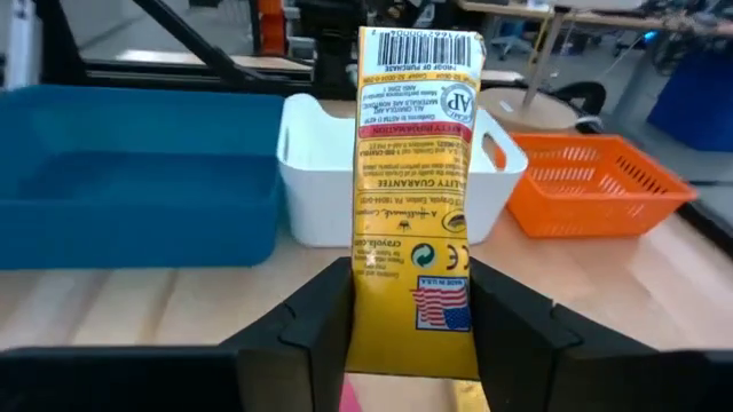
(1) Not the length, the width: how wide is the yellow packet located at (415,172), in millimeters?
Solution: about 28 mm
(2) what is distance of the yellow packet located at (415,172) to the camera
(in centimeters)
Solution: about 9.2 cm
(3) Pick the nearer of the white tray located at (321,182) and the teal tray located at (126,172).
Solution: the white tray
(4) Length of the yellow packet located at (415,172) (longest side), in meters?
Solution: about 0.087 m
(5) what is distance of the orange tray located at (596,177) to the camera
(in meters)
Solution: about 0.417 m
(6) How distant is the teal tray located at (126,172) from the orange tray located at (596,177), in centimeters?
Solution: about 50.0 cm
